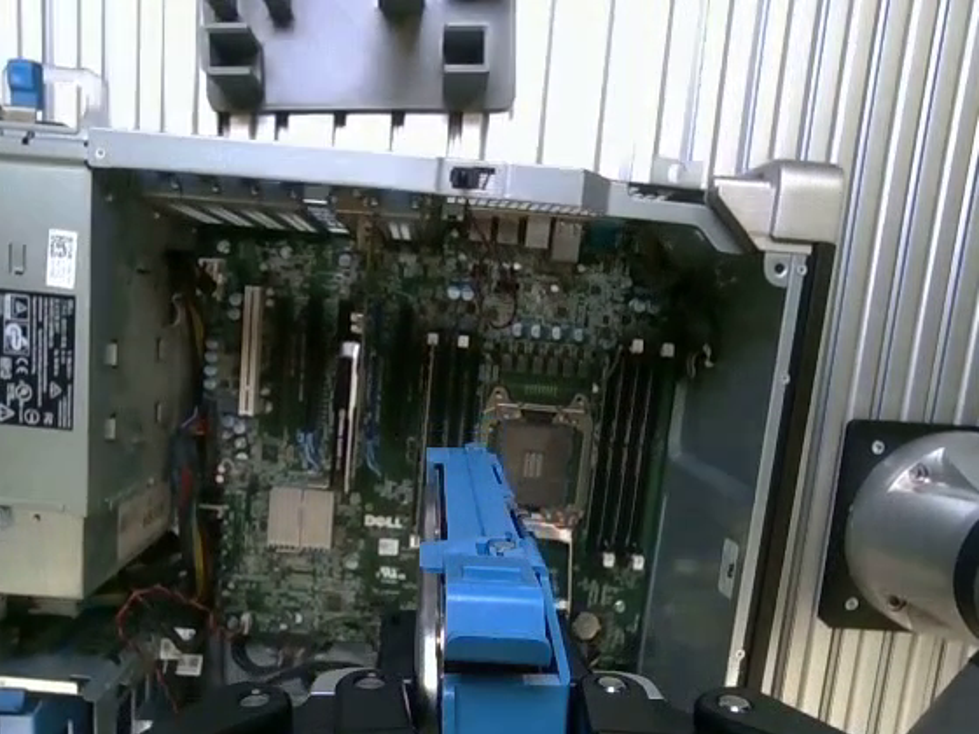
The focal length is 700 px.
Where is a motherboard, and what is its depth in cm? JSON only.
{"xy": [362, 350], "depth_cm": 40.8}
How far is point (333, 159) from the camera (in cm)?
31.1
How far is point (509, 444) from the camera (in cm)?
48.4
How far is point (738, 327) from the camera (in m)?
0.392
